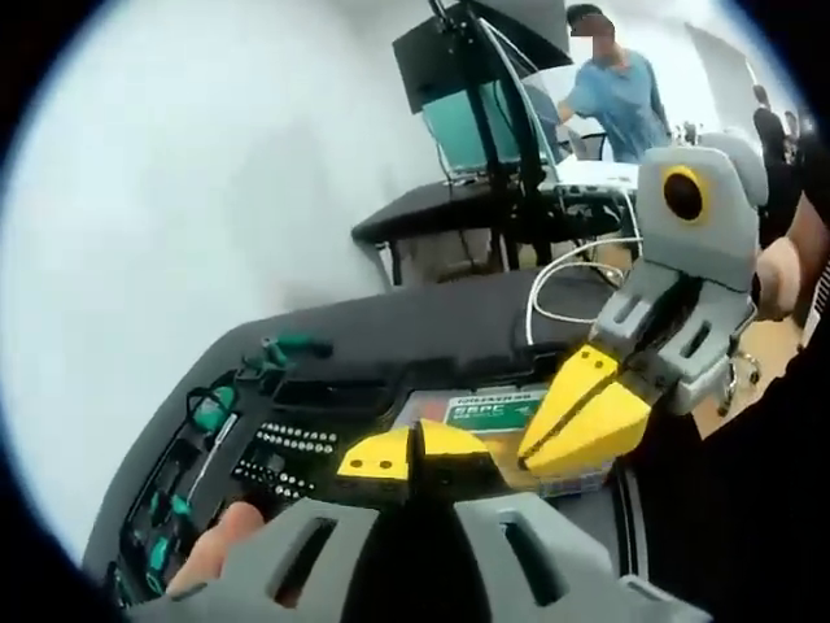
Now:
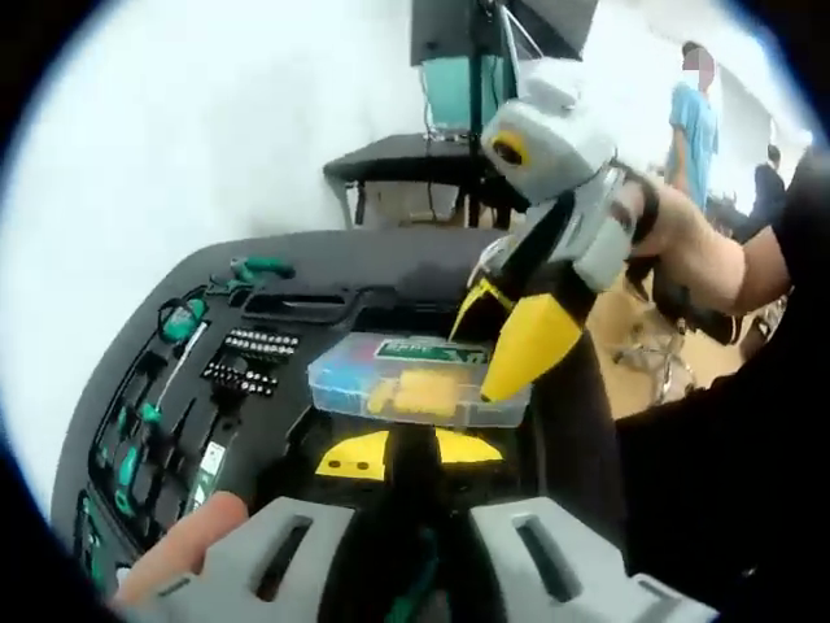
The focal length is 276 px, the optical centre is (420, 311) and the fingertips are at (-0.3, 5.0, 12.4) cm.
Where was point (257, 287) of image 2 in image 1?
[289, 372]
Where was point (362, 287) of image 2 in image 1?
[407, 363]
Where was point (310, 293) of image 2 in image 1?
[349, 378]
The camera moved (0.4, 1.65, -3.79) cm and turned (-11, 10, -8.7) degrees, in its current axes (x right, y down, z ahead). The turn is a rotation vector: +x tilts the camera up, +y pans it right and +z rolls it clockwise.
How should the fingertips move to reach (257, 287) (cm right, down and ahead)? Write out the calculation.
In image 1: (289, 372)
Lens distortion: too large to triangulate
Depth ≈ 24.1 cm
Right of the camera ≈ -16.4 cm
Down from the camera ≈ -2.4 cm
Offset = (right, down, depth) - fingertips = (-16.4, -2.4, 24.1) - (-0.3, 5.0, 12.4) = (-16.1, -7.4, 11.7) cm
Between the fingers? no
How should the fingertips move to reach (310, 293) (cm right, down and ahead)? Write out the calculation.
In image 1: (349, 378)
Lens distortion: too large to triangulate
Depth ≈ 22.4 cm
Right of the camera ≈ -9.5 cm
Down from the camera ≈ -1.5 cm
Offset = (right, down, depth) - fingertips = (-9.5, -1.5, 22.4) - (-0.3, 5.0, 12.4) = (-9.2, -6.5, 10.0) cm
Between the fingers? no
